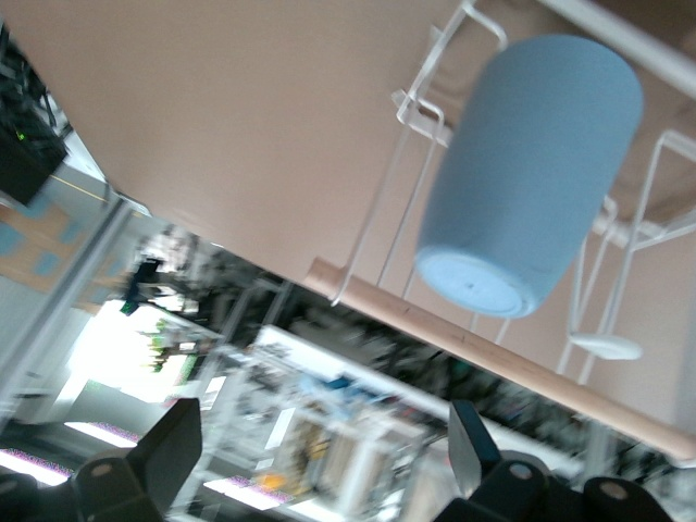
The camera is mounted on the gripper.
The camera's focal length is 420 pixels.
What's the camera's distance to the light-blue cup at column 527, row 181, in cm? About 15.7 centimeters
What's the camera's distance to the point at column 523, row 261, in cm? About 15.3 centimeters
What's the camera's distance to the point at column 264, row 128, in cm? About 42.4 centimeters
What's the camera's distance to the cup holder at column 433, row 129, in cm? About 32.9 centimeters
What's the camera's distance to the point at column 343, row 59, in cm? About 30.3 centimeters
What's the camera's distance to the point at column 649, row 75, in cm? About 22.7 centimeters
